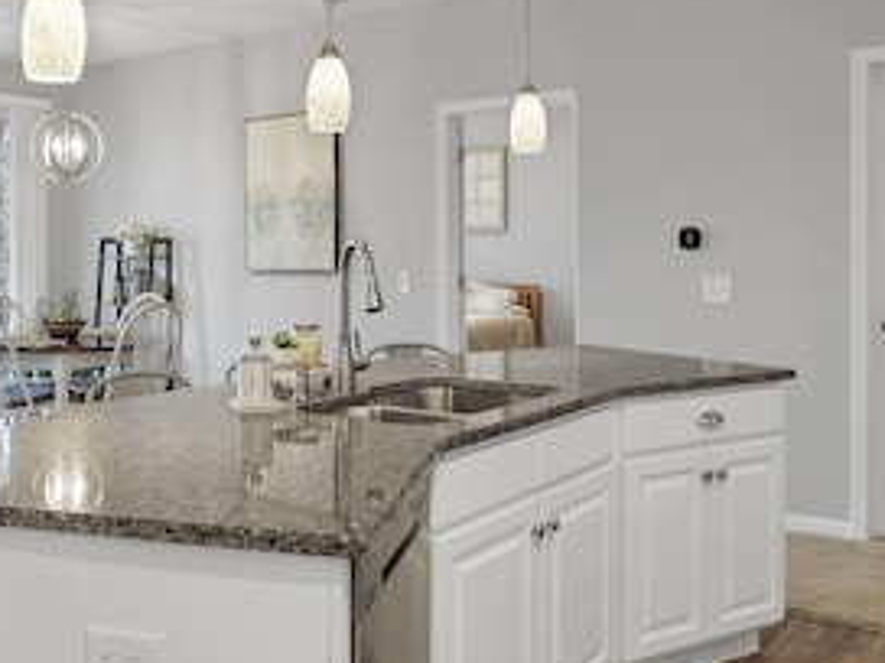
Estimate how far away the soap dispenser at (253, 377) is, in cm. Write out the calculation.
Edges: (251, 333), (255, 413)
Actual size ≈ 18.9 cm
Size in the image = sqrt((255 - 251)^2 + (413 - 333)^2) = 80 px
Focal length ≈ 1060 px
Depth = focal length * actual size / size in the image = 1060 * 18.9 / 80 = 250.4 cm
